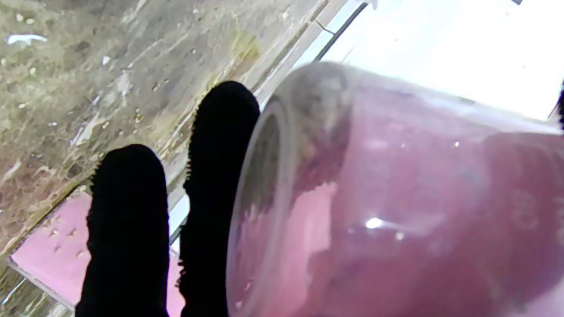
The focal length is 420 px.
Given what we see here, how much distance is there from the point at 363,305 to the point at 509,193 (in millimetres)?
34

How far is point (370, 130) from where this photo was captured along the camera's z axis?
73mm

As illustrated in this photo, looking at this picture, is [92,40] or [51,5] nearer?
[51,5]

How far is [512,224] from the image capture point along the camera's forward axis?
0.07 metres

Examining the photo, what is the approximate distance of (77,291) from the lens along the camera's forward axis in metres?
0.23

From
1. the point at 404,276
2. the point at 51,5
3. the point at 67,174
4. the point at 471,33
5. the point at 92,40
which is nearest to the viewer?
the point at 404,276

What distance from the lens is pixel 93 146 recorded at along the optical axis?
0.24 m

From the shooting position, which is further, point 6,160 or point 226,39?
point 226,39

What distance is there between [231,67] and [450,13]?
0.42m

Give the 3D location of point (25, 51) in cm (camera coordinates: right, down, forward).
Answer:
(-8.6, -3.6, 15.2)

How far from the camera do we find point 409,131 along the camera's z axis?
0.07 metres

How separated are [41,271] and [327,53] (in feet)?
1.57

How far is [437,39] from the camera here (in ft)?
2.00

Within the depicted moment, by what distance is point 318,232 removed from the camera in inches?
2.83

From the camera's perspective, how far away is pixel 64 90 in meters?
0.18

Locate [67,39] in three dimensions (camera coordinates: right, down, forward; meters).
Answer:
(-0.079, -0.044, 0.166)

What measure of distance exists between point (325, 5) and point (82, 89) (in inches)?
16.12

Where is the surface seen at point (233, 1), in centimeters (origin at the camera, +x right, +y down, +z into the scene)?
(-3.0, -10.0, 27.5)

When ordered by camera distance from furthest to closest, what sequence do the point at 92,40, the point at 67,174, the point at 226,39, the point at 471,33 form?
the point at 471,33 > the point at 226,39 > the point at 67,174 > the point at 92,40

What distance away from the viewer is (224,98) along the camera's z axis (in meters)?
0.11

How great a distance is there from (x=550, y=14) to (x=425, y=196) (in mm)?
711

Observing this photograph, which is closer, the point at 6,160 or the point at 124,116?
the point at 6,160
